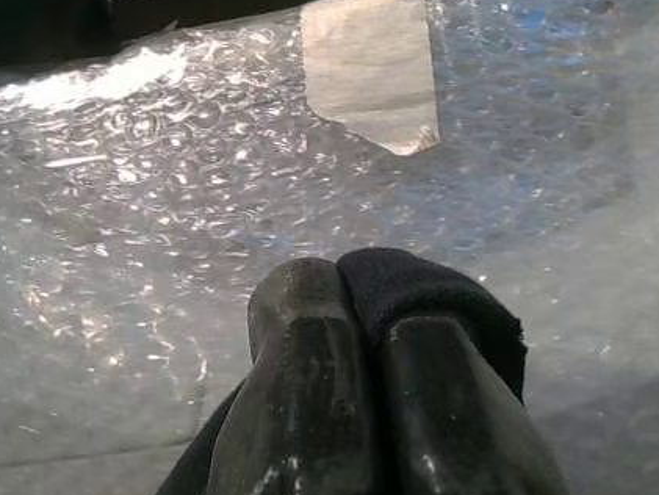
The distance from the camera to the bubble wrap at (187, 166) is 18 cm.
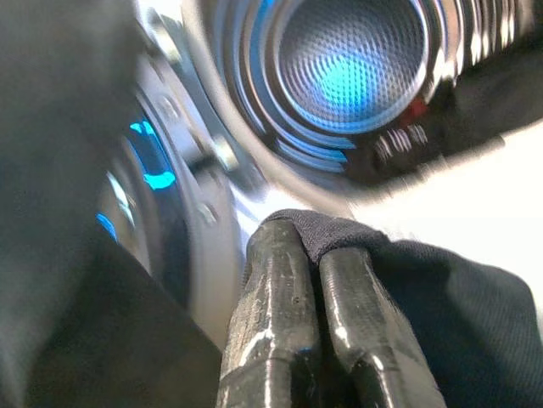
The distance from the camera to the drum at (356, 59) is 66 cm.
